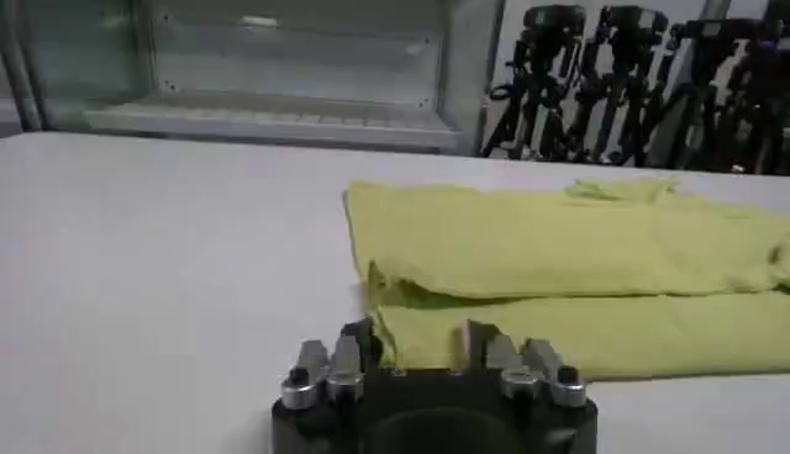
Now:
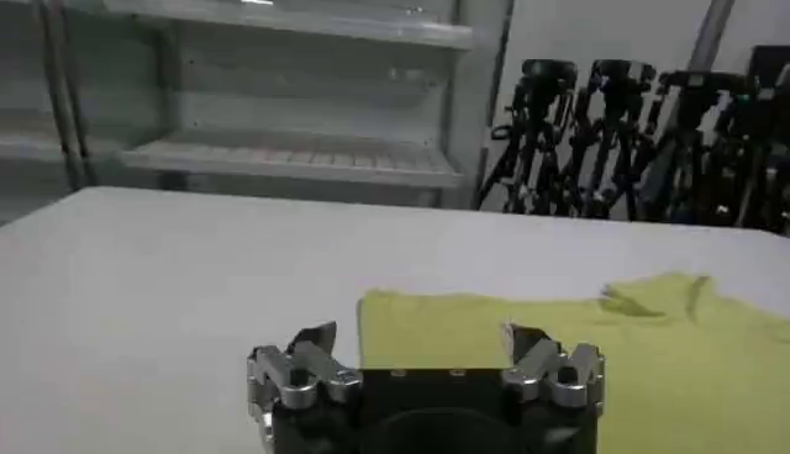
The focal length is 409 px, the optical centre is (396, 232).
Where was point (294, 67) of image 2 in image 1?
[277, 23]
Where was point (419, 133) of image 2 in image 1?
[413, 95]
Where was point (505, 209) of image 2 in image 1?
hidden
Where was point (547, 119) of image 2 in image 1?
[551, 73]
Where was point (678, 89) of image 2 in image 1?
[690, 41]
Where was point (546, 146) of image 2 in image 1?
[551, 100]
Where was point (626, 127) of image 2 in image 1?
[636, 82]
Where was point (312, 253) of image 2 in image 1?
[286, 196]
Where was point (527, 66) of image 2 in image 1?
[530, 16]
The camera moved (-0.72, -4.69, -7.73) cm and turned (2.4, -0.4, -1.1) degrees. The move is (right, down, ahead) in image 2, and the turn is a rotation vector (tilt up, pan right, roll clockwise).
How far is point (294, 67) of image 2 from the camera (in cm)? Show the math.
Same point in image 1: (277, 23)
Lens distortion: small
Without the rotation = (277, 23) rotated by (-2.4, 0.4, 1.1) degrees = (286, 42)
Parallax in y = 42 - 67 = -25 px
Pixels from centre = 42 - 232 = -190 px
Depth = (focal length * move down - pixels from centre * move ahead) / parallax = (409 * (-4.69) - (-190) * (-7.73)) / (-25) = (-1918.21 - 1468.7) / (-25) = -3386.91 / (-25) = 135.5 cm
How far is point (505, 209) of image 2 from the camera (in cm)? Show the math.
Same point in image 1: hidden, so can't triangulate
Estimated depth ~ 131.3 cm
